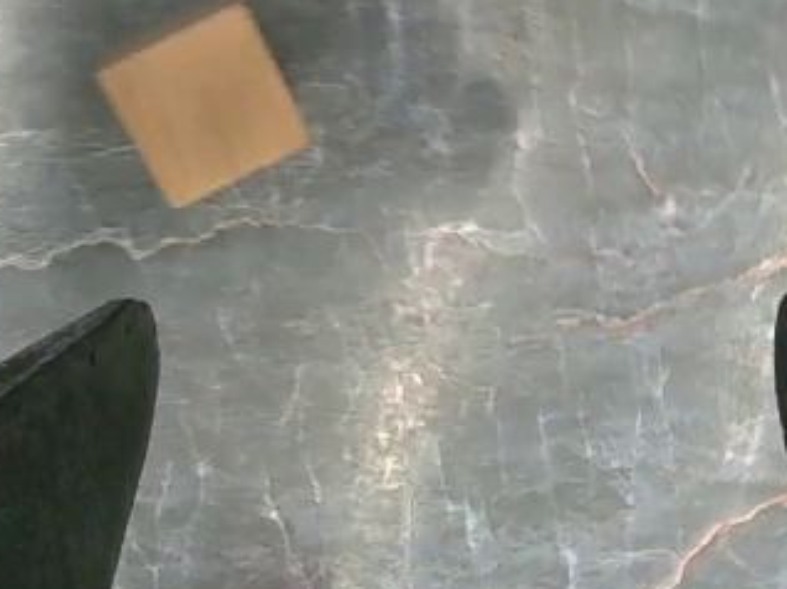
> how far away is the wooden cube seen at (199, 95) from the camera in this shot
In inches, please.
6.6
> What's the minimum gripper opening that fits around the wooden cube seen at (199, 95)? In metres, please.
0.025
